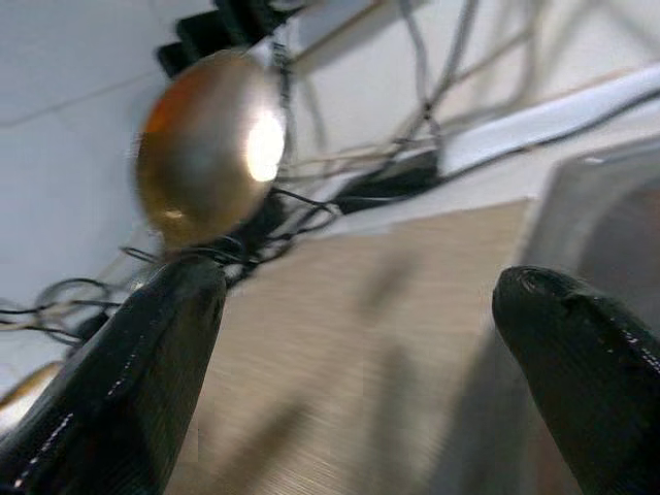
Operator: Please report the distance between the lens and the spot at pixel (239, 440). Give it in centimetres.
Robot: I'd estimate 25.8 cm.
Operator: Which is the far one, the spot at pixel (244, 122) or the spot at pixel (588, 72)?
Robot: The spot at pixel (588, 72) is deeper.
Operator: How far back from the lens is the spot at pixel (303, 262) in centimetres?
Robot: Roughly 47.1 cm from the viewpoint.
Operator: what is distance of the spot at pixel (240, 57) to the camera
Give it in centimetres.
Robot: That's 14.5 cm.
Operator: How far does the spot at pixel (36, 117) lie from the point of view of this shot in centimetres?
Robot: Approximately 64.3 cm.
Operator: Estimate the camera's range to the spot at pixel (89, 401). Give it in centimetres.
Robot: Depth: 5.4 cm.
